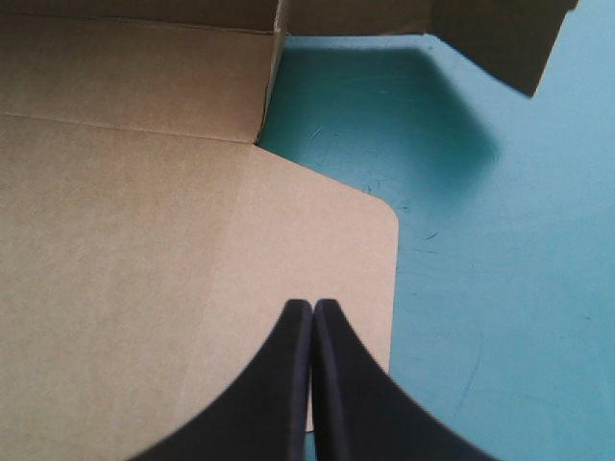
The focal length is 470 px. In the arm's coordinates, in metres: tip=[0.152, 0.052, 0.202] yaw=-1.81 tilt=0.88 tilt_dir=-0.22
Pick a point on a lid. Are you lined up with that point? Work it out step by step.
Lid: pixel (145, 241)
Where the gripper would land, going straight down: (310, 402)
Gap right in the picture ≈ -0.095 m
Gap up in the picture ≈ 0.084 m
Picture right, in the arm's axes = (cos(yaw), sin(yaw)) = (cos(-1.81), sin(-1.81)) = (-0.237, -0.972)
Picture up, in the arm's axes = (-sin(yaw), cos(yaw)) = (0.972, -0.237)
Move = gap right * picture right + gap up * picture up = -0.095 * (-0.237, -0.972) + 0.084 * (0.972, -0.237) = (0.104, 0.072) m
Target = tip + move = (0.152, 0.052) + (0.104, 0.072) = (0.256, 0.124) m
Length of the move = sqrt(0.104^2 + 0.072^2) = 0.126 m
Lined up (within 0.02 m)? 0.126 >= 0.02, so no
